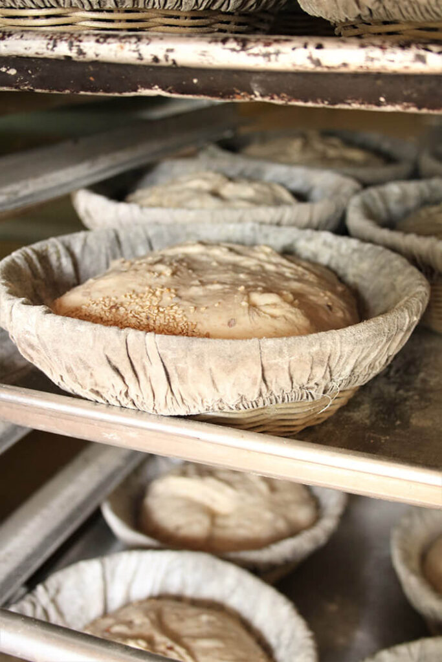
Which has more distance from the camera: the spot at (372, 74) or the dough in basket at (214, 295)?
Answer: Of the dough in basket at (214, 295) and the spot at (372, 74), the more distant from the viewpoint is the dough in basket at (214, 295).
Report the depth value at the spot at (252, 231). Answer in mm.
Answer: From the viewpoint of this photo, the spot at (252, 231) is 699 mm away.
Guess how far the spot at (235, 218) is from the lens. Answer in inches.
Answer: The estimated depth of the spot at (235, 218) from the camera is 28.6 in.
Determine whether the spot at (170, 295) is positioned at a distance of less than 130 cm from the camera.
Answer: yes
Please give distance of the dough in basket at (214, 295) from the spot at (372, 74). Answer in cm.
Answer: The actual distance between the dough in basket at (214, 295) and the spot at (372, 74) is close to 16.9 cm.
